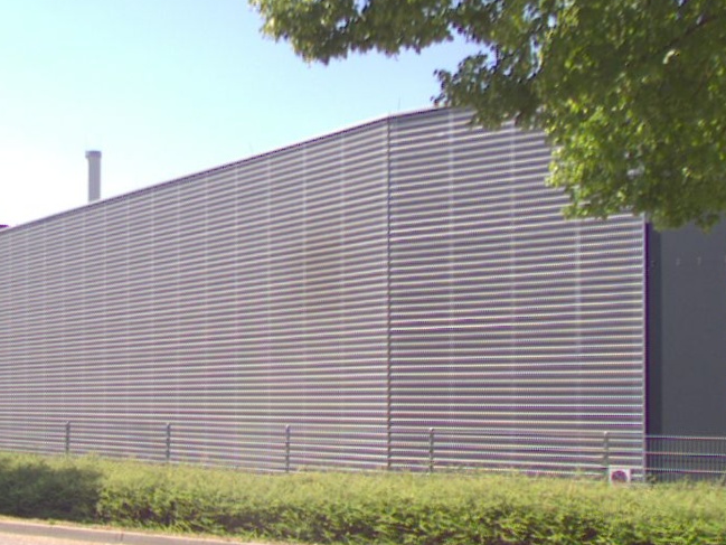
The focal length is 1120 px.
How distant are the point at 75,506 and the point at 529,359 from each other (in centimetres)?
927

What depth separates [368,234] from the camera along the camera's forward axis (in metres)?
24.0

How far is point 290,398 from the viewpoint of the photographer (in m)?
25.3

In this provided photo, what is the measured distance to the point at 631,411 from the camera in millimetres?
20849

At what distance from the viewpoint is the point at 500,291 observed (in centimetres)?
2235

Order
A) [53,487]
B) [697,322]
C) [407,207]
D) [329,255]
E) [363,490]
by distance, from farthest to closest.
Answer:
1. [329,255]
2. [407,207]
3. [697,322]
4. [53,487]
5. [363,490]

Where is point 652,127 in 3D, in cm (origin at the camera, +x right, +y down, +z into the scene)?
(238, -116, 1027)

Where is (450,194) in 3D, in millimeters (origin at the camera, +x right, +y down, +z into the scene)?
(1624, -1467, 23012)

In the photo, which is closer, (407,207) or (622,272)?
(622,272)

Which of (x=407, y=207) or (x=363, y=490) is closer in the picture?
(x=363, y=490)

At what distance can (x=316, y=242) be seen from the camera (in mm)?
25170

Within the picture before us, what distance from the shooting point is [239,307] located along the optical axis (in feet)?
88.6

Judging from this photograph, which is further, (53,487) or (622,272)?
(622,272)

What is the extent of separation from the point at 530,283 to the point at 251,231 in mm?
7602

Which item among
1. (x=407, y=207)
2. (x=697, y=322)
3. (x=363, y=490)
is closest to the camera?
(x=363, y=490)

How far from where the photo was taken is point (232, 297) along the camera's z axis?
2724 centimetres

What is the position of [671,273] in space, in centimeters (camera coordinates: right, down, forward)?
(521, 8, 2089)

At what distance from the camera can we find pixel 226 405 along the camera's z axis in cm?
2704

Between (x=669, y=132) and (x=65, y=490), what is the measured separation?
10.8 meters

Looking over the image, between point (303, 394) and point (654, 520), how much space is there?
13.2 meters

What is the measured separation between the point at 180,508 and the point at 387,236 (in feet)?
30.9

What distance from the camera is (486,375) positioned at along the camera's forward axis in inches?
879

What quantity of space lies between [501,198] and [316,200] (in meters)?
4.59
